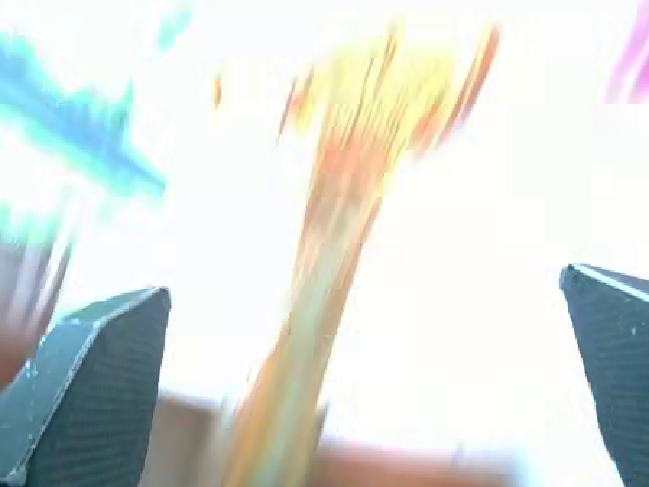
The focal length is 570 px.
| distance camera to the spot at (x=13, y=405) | 65 mm. |
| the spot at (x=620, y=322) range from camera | 86 mm. |
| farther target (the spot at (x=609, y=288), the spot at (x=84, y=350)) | The spot at (x=609, y=288). |
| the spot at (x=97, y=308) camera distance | 85 mm. |
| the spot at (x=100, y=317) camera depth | 78 mm. |
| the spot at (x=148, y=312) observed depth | 94 mm. |
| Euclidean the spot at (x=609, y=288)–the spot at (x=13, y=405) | 86 mm. |
